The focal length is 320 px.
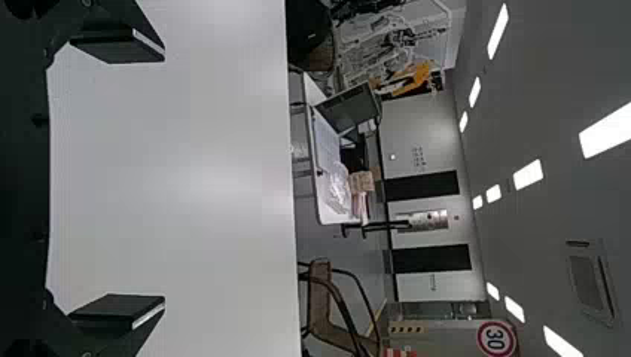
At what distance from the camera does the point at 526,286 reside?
5.630 meters

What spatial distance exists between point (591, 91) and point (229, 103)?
3.767 m

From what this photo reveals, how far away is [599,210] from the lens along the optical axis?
10.303ft

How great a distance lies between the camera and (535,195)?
4.726 metres

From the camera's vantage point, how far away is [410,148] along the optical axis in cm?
870.7

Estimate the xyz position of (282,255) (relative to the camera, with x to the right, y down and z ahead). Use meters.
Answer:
(-0.067, 0.136, 0.563)

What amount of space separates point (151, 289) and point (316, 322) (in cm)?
168.5

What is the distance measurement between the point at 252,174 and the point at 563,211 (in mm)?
4581

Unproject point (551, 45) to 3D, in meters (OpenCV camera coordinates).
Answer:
(2.650, -1.514, 3.678)

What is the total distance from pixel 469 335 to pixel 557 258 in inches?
148.12

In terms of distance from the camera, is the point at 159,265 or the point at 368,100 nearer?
the point at 159,265

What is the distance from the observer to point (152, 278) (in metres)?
0.291

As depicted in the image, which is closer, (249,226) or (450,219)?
(249,226)

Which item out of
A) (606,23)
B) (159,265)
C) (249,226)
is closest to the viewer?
(159,265)

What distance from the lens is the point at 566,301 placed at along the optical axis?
162.80 inches

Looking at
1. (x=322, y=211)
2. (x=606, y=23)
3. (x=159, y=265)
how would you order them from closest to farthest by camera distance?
(x=159, y=265), (x=322, y=211), (x=606, y=23)

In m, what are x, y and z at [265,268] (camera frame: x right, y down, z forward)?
(-0.085, 0.143, 0.503)

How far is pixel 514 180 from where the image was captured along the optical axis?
5.537m

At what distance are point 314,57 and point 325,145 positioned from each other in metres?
0.538

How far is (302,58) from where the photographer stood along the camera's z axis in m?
1.556

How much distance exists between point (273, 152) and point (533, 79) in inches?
189.85

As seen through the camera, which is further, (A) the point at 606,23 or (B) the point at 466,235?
(B) the point at 466,235

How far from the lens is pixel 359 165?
1.717 meters
